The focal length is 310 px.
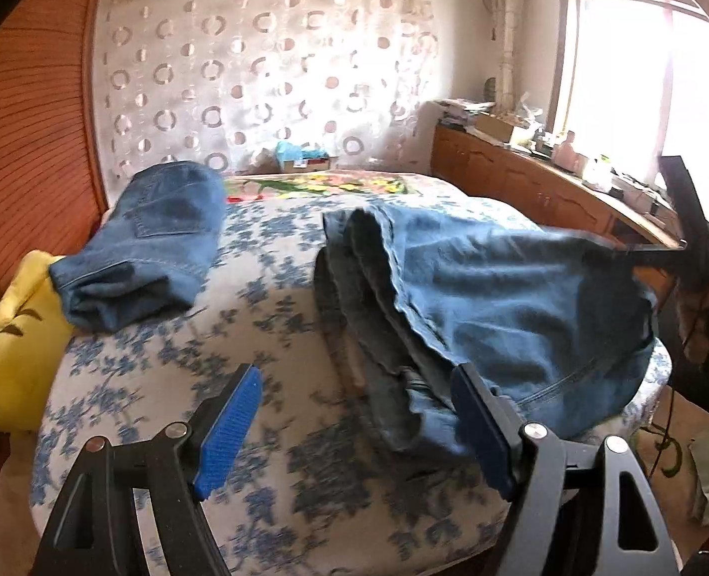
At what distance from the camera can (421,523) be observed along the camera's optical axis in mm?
125

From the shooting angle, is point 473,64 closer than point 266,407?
No

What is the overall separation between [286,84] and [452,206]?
1659 mm

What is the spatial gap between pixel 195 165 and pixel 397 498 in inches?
16.96

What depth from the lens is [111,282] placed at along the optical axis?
0.657ft

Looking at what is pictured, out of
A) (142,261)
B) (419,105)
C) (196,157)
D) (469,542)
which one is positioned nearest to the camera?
(469,542)

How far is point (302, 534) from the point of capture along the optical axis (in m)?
0.118

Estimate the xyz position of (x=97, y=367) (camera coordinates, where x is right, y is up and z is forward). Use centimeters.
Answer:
(-20.5, -6.3, 17.7)

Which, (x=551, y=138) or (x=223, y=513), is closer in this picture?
(x=223, y=513)

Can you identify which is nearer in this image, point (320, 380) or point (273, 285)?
point (320, 380)

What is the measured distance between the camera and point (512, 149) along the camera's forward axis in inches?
58.21

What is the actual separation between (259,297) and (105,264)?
147 millimetres

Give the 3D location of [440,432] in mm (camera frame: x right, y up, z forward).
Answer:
(39, -65, 125)

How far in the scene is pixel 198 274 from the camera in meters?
0.248

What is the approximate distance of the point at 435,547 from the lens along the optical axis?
115 mm

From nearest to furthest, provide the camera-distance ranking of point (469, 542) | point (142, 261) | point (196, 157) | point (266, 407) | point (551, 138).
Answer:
point (469, 542), point (266, 407), point (142, 261), point (551, 138), point (196, 157)

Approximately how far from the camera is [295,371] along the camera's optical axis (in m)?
0.205

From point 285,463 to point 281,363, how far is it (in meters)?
0.075

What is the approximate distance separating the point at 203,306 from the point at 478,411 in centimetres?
23.7

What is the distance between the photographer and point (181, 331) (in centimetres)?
22.0

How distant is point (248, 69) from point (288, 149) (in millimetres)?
604

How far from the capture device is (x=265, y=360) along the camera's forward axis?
0.209 metres

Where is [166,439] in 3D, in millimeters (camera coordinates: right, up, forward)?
(-50, -40, 64)
